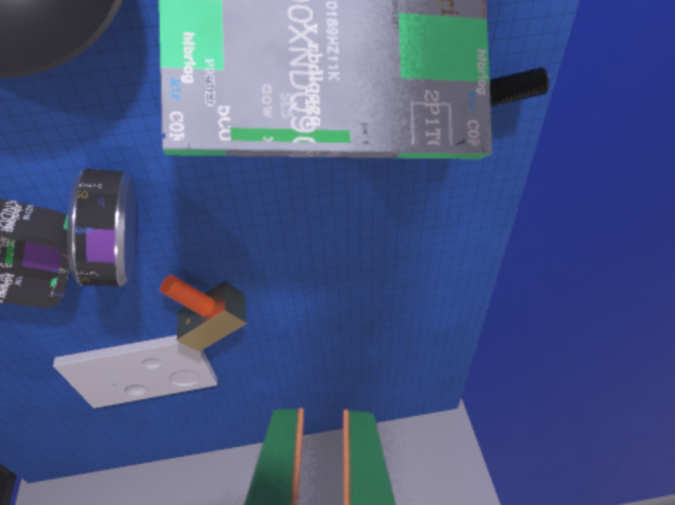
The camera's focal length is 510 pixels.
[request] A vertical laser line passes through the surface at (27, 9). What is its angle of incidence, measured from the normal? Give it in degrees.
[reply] 41
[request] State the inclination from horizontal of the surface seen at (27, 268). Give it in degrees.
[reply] 0
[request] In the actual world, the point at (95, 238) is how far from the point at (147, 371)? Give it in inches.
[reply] 11
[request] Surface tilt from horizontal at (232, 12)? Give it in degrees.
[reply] 48
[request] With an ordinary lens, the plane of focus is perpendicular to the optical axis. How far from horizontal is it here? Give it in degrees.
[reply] 48
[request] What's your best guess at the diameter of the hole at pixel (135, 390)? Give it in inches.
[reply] 1
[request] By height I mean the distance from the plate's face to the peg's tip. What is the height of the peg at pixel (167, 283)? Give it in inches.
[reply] 2
